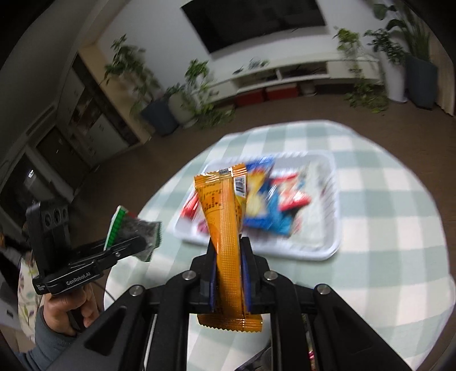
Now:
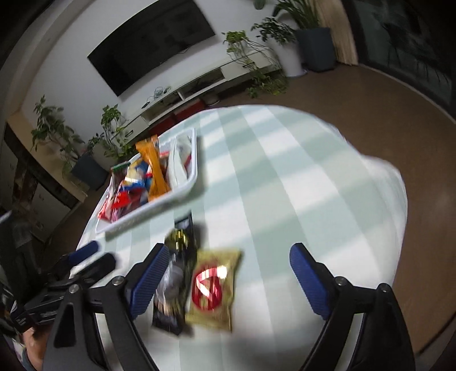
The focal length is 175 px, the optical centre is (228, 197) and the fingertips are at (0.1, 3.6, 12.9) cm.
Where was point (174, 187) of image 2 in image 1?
[304, 238]
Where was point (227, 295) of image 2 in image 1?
out of view
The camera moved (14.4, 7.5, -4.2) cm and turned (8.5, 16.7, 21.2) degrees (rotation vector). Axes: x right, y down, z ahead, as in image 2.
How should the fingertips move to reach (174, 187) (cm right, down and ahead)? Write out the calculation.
In image 1: (304, 238)
Lens distortion: too large to triangulate
Estimated depth ≈ 26.8 cm
Right of the camera ≈ -8.6 cm
Down from the camera ≈ -1.7 cm
Offset = (right, down, depth) - fingertips = (-8.6, -1.7, 26.8) - (0.1, 3.6, 12.9) = (-8.7, -5.3, 13.9) cm
Would closing now pinch that exact spot? no
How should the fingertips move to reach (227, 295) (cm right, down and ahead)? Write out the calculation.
In image 1: out of view, so can't triangulate
Estimated depth ≈ 14.5 cm
Right of the camera ≈ -0.1 cm
Down from the camera ≈ 9.1 cm
Offset = (right, down, depth) - fingertips = (-0.1, 9.1, 14.5) - (0.1, 3.6, 12.9) = (-0.2, 5.5, 1.6) cm
Would closing now pinch that exact spot? no
